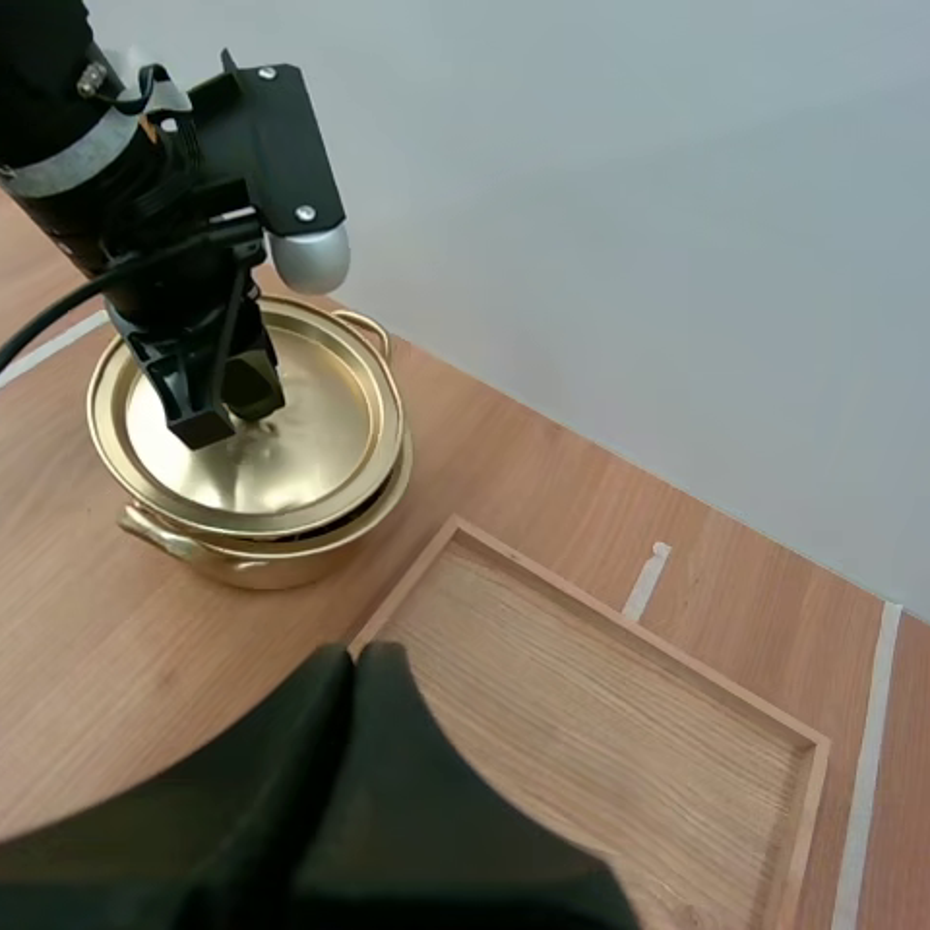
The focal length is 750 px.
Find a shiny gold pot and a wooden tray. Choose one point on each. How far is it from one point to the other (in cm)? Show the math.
Shiny gold pot: pixel (266, 508), depth ≈ 39.5 cm
Wooden tray: pixel (609, 735), depth ≈ 42.3 cm
Offset across the image ≈ 22.7 cm
Depth offset = 42.3 - 39.5 = 2.8 cm
Total distance = √(offset across the image² + depth offset²) = √(22.7² + 2.8²) = 22.9 cm
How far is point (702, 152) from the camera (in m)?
0.412
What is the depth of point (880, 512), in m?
0.494
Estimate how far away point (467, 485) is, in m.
0.533
